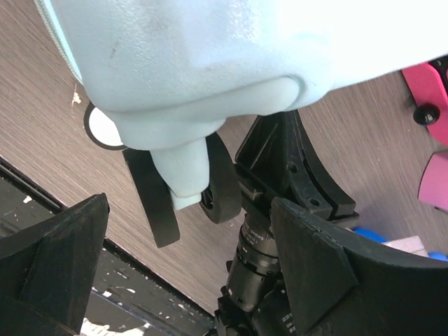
Tell me the sideways offset of the caster wheel near (x=427, y=113) relative to the end effector. No need to be exact. right 0.33 m
